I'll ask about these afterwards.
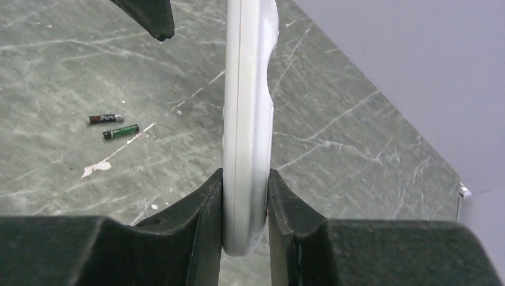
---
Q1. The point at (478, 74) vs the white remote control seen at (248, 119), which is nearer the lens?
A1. The white remote control seen at (248, 119).

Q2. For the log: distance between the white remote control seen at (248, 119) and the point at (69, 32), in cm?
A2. 38.8 cm.

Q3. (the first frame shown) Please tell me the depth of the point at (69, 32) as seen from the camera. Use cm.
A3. 36.0 cm.

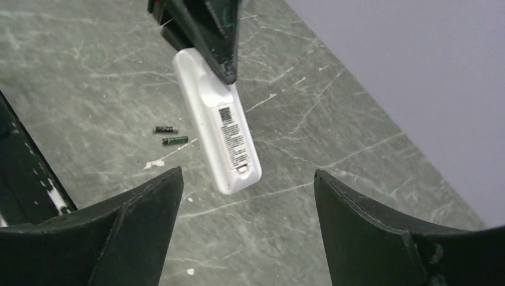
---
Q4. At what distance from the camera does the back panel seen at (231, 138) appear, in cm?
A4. 22.5 cm.

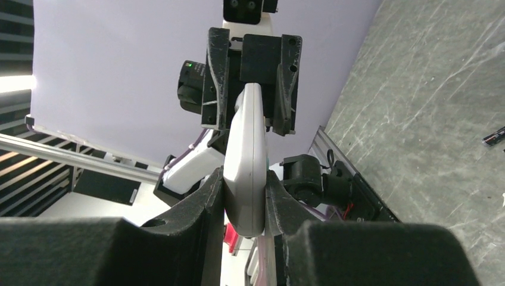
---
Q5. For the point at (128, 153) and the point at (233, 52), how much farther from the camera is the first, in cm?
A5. 59.3 cm.

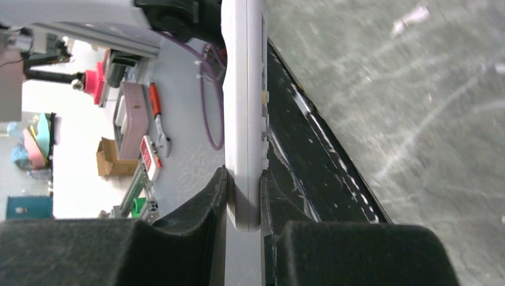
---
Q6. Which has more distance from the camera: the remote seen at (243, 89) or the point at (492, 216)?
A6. The point at (492, 216).

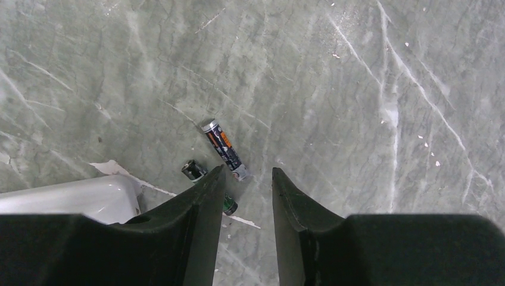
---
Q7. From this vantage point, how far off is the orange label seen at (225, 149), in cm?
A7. 15.4 cm.

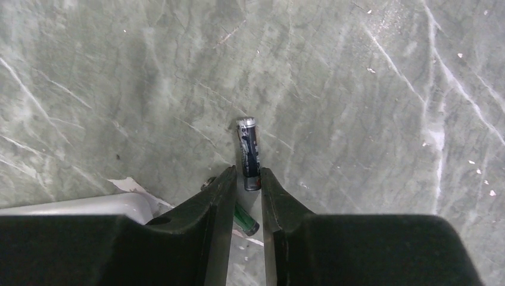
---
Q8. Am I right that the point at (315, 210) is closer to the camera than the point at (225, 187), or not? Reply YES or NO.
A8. NO.

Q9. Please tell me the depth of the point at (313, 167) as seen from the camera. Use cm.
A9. 15.5 cm.

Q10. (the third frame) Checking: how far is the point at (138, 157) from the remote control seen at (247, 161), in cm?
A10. 83.6 cm.

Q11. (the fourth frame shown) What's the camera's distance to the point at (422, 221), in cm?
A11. 21.4 cm.

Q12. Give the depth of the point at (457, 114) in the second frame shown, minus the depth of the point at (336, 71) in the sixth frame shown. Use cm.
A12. 46.0 cm.

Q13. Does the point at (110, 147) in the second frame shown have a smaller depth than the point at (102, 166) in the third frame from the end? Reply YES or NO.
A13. YES.

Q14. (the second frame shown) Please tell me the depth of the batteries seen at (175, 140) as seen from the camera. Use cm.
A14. 45.1 cm.

